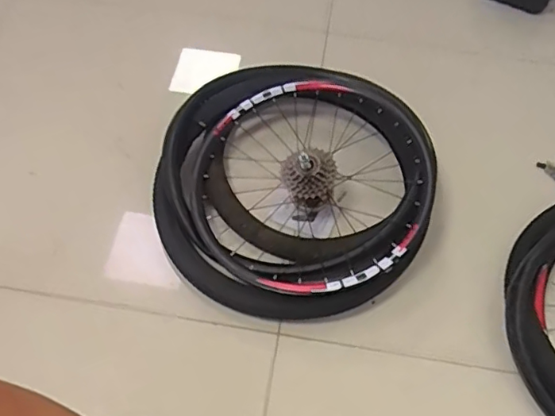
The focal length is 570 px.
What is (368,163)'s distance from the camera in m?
1.12

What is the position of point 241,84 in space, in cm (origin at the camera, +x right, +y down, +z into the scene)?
(-7.7, -26.6, 122.9)

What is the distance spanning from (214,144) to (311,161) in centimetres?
22.4

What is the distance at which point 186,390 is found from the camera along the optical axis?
961 mm

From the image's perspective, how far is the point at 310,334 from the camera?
101.7 centimetres

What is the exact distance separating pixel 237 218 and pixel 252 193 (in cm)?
5.9

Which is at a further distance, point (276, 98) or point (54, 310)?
point (276, 98)

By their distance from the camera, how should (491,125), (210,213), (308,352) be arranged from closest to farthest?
(308,352) → (210,213) → (491,125)

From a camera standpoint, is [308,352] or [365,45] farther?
[365,45]

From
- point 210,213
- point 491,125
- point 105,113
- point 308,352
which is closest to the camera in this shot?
point 308,352

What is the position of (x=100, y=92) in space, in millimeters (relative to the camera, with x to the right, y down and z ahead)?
(-616, -402, 1983)

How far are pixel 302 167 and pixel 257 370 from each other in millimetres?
370

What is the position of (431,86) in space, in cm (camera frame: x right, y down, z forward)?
(34.2, -26.9, 126.4)

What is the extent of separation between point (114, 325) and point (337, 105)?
61.7 centimetres

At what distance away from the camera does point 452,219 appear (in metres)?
1.13

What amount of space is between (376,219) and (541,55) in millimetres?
649

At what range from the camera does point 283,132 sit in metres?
1.28

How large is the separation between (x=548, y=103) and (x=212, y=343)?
0.92 meters

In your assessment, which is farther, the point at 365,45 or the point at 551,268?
the point at 365,45

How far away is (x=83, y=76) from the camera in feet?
6.28

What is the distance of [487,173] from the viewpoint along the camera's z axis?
46.90 inches

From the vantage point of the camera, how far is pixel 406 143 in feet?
3.60

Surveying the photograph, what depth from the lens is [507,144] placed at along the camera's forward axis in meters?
1.23
